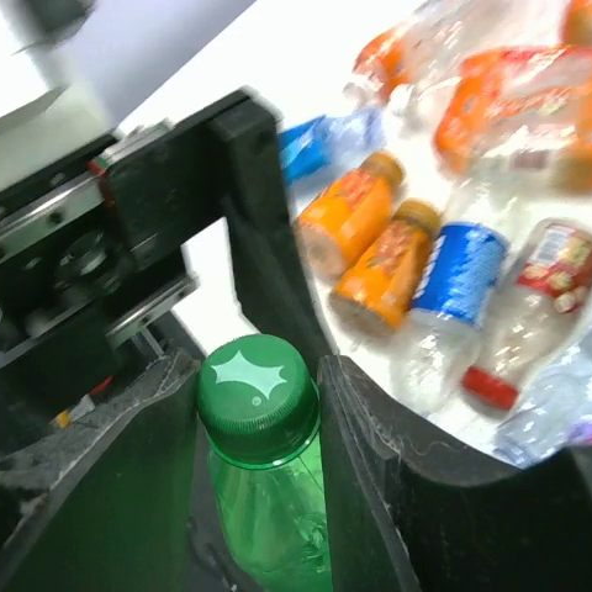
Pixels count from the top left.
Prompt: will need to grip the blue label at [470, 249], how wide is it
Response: 5.1 cm.

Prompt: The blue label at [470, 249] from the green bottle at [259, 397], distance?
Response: 32.5 cm.

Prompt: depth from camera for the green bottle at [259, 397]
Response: 12.8 cm.

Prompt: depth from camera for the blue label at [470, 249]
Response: 40.7 cm.

